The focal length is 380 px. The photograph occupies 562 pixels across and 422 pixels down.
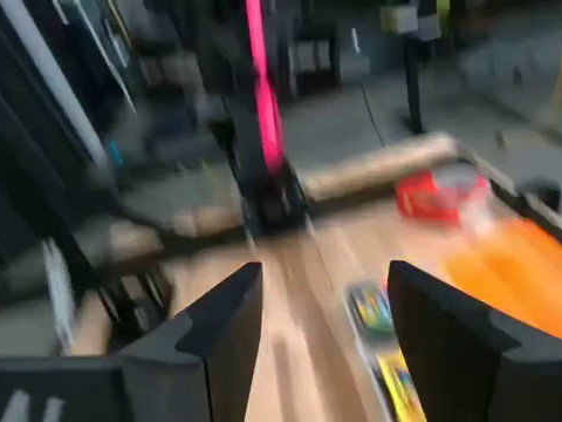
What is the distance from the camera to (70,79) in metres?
3.159

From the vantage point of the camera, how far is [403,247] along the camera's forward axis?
0.572 m

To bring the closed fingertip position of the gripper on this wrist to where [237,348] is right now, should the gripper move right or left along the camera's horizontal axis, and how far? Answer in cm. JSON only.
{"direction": "left", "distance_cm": 2.3}

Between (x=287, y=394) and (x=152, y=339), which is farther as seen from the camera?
(x=287, y=394)

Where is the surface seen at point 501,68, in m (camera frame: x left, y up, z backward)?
(-1.964, 1.266, -3.277)

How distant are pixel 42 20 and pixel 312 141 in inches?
90.66

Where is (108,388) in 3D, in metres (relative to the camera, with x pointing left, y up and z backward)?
(0.016, -0.016, -0.035)

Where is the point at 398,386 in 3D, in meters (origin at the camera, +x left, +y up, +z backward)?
(-0.118, -0.176, -0.375)

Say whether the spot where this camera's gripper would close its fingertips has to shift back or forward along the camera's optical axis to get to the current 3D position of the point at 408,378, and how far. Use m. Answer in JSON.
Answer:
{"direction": "forward", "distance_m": 0.271}

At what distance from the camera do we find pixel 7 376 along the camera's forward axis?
1.37 inches

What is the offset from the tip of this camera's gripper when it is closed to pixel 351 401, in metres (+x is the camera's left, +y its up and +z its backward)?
(-0.062, -0.185, -0.292)

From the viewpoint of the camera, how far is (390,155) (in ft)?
2.603

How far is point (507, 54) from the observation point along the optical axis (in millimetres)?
3357

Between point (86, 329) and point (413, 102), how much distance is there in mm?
2583

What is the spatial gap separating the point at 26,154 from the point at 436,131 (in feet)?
8.469

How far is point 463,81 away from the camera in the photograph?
3.272 meters

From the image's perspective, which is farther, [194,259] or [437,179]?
[194,259]

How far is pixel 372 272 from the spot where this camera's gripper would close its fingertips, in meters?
0.461

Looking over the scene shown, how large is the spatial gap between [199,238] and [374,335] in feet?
1.200

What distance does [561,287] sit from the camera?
437 mm

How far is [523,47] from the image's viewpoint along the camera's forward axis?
340.0 cm

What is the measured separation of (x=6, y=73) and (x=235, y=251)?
2.952m

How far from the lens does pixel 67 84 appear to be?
3132 millimetres

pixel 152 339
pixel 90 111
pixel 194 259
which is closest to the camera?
pixel 152 339

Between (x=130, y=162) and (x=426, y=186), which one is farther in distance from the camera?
(x=130, y=162)

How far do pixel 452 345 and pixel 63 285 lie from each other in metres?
0.694

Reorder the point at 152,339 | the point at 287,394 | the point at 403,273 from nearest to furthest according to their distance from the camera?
the point at 152,339 < the point at 403,273 < the point at 287,394
